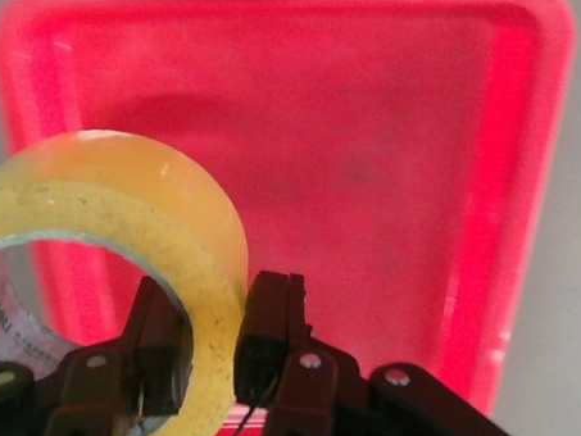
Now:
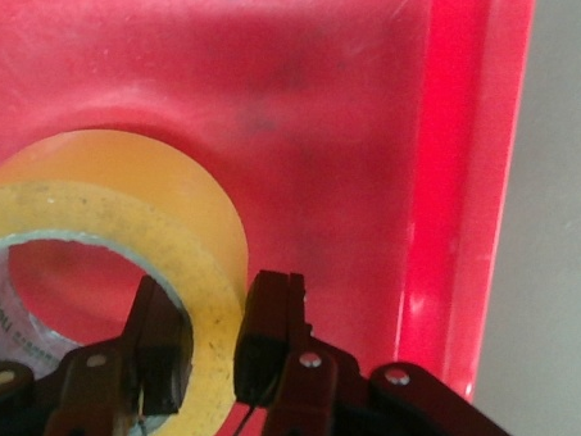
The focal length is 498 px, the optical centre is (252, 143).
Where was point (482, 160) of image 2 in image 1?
[520, 205]
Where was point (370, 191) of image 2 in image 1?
[436, 219]
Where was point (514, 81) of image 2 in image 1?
[545, 156]
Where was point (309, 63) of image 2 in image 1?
[400, 135]
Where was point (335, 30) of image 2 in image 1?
[419, 113]
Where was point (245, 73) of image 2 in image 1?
[355, 142]
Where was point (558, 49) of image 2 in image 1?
[575, 123]
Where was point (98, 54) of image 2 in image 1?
[254, 130]
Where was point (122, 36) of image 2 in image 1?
[272, 118]
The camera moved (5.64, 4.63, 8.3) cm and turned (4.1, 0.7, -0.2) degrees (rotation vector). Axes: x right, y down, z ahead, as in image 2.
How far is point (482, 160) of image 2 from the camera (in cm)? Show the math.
In image 1: (520, 205)
Lens distortion: small
With the camera's turn undone = (520, 205) rotated by (-4.1, -0.7, 0.2) degrees = (515, 242)
Shift in y = 242 - 160 = 82 px
Pixels from centre = 242 - 143 = 99 px
Depth = (focal length * move down - pixels from centre * move ahead) / shift = (498 * 4.63 - 99 * 8.3) / 82 = (2305.74 - 821.7) / 82 = 1484.04 / 82 = 18.1 cm
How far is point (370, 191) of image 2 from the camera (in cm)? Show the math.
In image 1: (436, 219)
Lens distortion: small
With the camera's turn undone = (436, 219) rotated by (-4.1, -0.7, 0.2) degrees = (431, 256)
Shift in y = 256 - 191 = 65 px
Pixels from centre = 256 - 143 = 113 px
Depth = (focal length * move down - pixels from centre * move ahead) / shift = (498 * 4.63 - 113 * 8.3) / 65 = (2305.74 - 937.9) / 65 = 1367.84 / 65 = 21.0 cm
